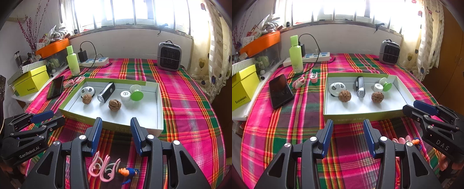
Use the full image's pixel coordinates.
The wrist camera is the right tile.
sensor-to-white-capped vial near 378,87 distance: 25 cm
farthest of the silver-black flashlight near 360,88 and the power strip near 324,57: the power strip
farther from camera (the grey heater near 389,52 vs the black phone near 280,91): the grey heater
the white round gadget near 336,88 depth: 23 cm
less depth (pixel 281,67 vs the green-and-white spool near 385,84): the green-and-white spool near 385,84
camera range to the shallow green box near 362,116: 17 cm
